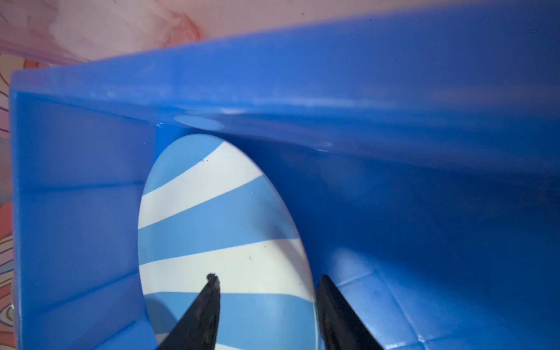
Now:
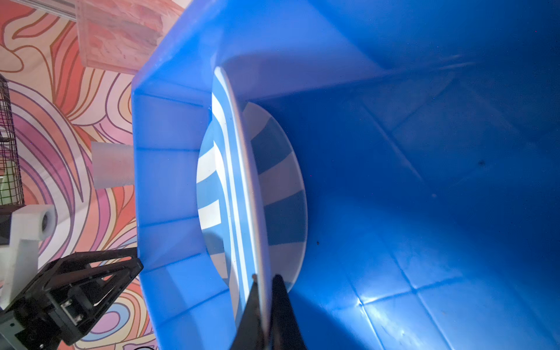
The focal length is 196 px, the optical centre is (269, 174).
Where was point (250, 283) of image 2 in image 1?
moved
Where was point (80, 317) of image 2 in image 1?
moved
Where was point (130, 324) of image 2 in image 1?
out of view
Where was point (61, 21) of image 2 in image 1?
out of view
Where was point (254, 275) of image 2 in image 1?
moved
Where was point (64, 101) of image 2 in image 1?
out of view
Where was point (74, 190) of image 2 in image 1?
out of view
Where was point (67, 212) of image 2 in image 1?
out of view
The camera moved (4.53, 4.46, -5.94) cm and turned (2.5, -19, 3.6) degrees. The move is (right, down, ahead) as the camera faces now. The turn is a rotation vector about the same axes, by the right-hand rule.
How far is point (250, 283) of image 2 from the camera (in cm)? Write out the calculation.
Match in image 1: it moved, so can't triangulate
Depth by eye ≈ 8.4 cm
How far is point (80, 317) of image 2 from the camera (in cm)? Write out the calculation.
Match in image 1: it moved, so can't triangulate
Depth by eye ≈ 20.7 cm
